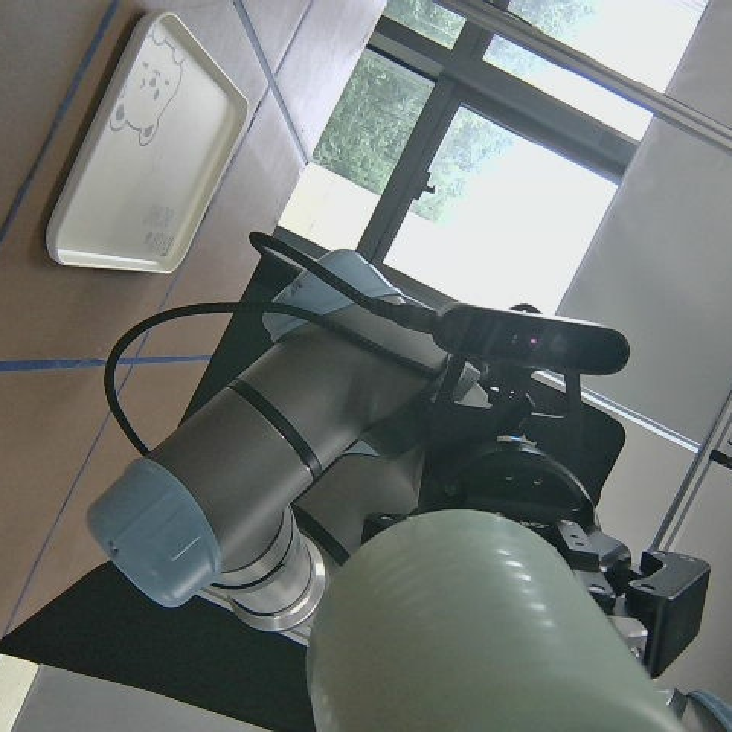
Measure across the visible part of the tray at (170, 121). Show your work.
Actual size: about 22.1 cm
Edge pixels: (104, 267), (202, 49)
Apparent size = sqrt((202 - 104)^2 + (267 - 49)^2) = 239 px
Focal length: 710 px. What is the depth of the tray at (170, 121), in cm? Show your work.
Depth = focal length * actual size / apparent size = 710 * 22.1 / 239 = 65.7 cm
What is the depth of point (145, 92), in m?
0.600
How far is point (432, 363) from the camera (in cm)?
44.1
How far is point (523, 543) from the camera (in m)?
0.170
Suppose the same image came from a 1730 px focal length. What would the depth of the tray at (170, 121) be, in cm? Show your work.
Depth = focal length * actual size / apparent size = 1730 * 22.1 / 239 = 160.0 cm
